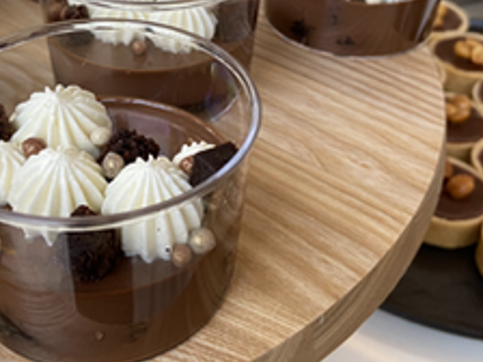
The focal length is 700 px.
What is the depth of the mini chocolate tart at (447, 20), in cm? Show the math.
Edges: (432, 23), (469, 22)
Physical size ≈ 2.4 cm
Size in the image = √((469 - 432)² + (23 - 22)²) = 37 px
Depth = focal length × physical size / size in the image = 700 × 2.4 / 37 = 45.4 cm
